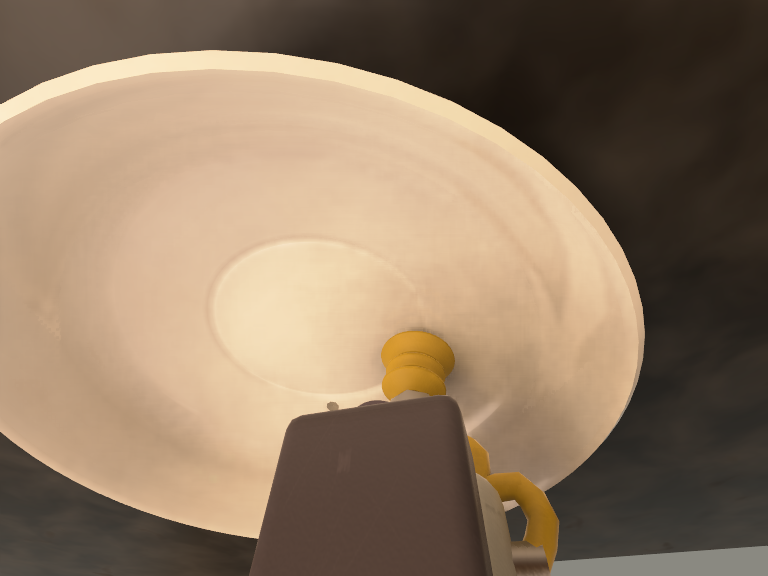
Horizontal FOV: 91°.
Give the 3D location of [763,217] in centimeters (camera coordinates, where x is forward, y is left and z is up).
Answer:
(12.4, -12.4, 2.3)

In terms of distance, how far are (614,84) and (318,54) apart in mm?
79

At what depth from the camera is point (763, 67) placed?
3.86 inches

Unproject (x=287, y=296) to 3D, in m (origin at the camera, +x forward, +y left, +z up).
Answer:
(0.114, 0.029, -0.003)

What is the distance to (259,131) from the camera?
0.243 feet

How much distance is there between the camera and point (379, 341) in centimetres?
12.5

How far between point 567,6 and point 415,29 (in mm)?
37

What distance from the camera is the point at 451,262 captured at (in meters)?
0.100

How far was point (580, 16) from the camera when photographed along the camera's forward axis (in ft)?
0.302

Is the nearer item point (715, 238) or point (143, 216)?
point (143, 216)

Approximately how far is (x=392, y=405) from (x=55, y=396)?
10.3 centimetres

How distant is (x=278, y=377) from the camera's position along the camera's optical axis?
0.448 feet

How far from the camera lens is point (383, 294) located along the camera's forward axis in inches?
4.44

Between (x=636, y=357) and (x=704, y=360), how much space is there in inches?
4.87

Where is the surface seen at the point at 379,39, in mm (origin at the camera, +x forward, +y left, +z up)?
(96, 1, 63)

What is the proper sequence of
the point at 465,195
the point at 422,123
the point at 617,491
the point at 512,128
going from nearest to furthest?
the point at 422,123, the point at 465,195, the point at 512,128, the point at 617,491

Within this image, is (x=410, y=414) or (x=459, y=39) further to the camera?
(x=459, y=39)

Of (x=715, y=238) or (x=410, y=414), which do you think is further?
(x=715, y=238)

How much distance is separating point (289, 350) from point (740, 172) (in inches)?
5.97

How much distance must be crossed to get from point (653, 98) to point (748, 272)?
0.082 meters

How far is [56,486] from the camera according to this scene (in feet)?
0.810

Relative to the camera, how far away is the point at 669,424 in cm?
19.4

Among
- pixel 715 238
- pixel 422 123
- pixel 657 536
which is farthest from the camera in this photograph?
pixel 657 536
